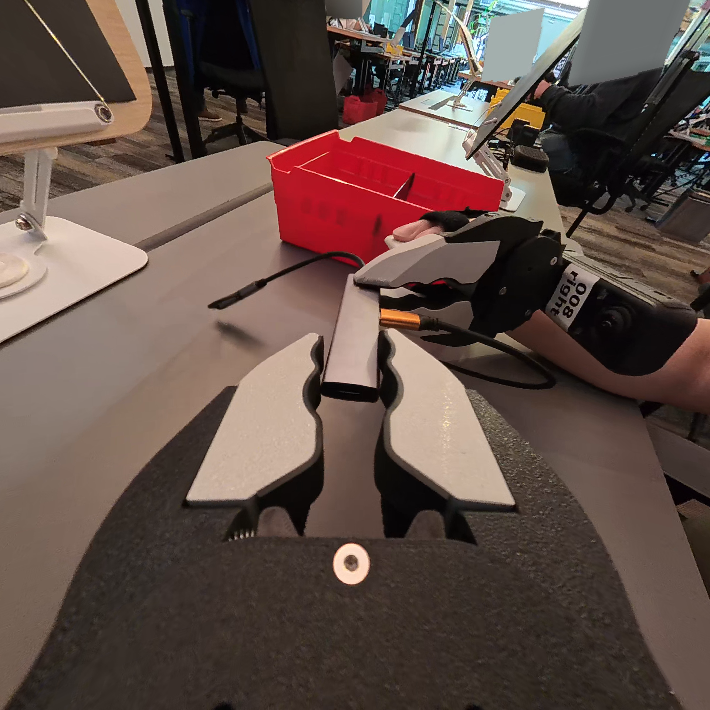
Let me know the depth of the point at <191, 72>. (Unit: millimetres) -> 2176 mm.
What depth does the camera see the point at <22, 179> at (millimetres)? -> 1745 mm.
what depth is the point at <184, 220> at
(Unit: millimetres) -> 415 mm.
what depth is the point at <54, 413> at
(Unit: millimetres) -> 211 mm.
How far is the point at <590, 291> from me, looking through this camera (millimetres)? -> 185 mm.
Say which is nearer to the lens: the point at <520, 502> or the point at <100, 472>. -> The point at <520, 502>.
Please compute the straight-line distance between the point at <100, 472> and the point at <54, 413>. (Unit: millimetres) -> 62 mm.
